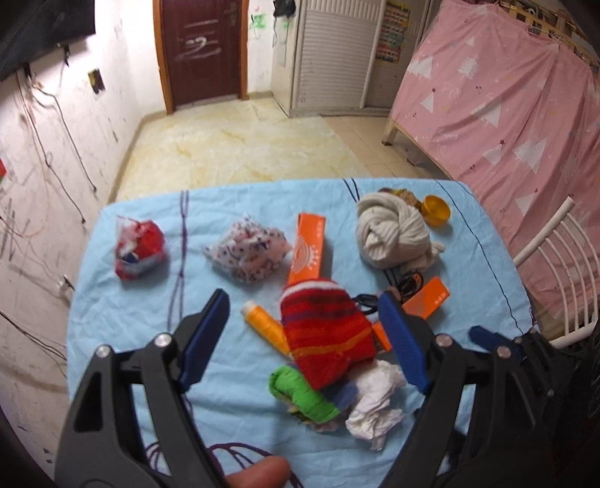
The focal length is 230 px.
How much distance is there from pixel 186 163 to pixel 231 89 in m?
1.21

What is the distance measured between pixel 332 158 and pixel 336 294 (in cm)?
156.6

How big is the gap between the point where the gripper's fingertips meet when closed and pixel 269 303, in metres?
0.07

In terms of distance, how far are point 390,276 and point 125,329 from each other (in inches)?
10.35

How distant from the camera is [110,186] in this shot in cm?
111.8

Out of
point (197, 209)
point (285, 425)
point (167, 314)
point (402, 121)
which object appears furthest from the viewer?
point (402, 121)

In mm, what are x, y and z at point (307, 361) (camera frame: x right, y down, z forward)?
(2, 71, 119)

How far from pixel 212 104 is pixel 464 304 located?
8.660 ft

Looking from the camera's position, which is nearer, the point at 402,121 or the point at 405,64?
the point at 402,121

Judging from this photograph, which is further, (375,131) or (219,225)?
(375,131)

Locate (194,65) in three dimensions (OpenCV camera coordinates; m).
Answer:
(-1.079, -1.707, 1.635)

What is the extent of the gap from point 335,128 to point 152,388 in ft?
6.97

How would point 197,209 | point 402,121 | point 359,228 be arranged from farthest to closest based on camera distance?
point 402,121 > point 197,209 > point 359,228

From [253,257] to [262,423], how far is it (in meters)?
0.14

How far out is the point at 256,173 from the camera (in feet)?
4.67

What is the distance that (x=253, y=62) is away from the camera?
1.83m

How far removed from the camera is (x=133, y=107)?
59.23 inches

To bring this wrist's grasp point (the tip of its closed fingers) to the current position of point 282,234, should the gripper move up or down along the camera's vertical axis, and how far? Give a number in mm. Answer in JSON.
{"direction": "up", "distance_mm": 38}

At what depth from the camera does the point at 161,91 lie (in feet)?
5.49

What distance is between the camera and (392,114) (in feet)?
5.24

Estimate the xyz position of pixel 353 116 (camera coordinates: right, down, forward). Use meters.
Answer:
(0.512, -1.221, 2.088)

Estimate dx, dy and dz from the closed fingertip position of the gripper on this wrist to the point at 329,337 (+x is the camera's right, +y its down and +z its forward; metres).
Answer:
(0.017, 0.029, 0.007)

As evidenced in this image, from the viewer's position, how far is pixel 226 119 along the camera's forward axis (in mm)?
1849

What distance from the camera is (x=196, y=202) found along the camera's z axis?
0.25 m

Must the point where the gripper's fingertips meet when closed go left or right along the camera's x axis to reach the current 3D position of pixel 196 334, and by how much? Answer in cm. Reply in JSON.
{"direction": "left", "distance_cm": 4.0}

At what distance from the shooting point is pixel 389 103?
7.037 ft
